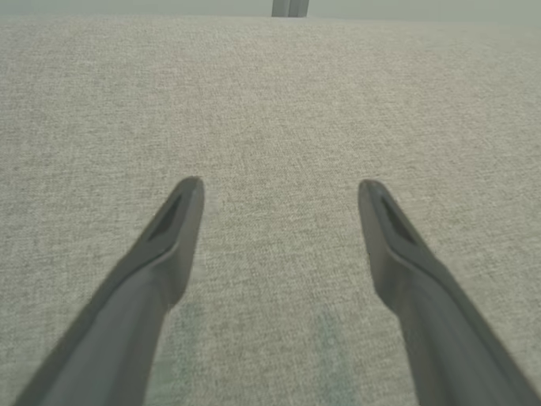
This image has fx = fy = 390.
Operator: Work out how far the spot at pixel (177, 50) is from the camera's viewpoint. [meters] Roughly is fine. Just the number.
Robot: 0.26
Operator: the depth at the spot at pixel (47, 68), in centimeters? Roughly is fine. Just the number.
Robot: 23
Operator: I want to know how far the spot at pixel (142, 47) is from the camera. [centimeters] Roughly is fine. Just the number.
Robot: 26
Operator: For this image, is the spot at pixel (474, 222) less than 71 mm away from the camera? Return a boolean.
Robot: False
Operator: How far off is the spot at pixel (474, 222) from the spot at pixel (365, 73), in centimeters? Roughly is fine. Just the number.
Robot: 14
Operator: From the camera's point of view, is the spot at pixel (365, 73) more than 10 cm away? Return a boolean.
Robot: True
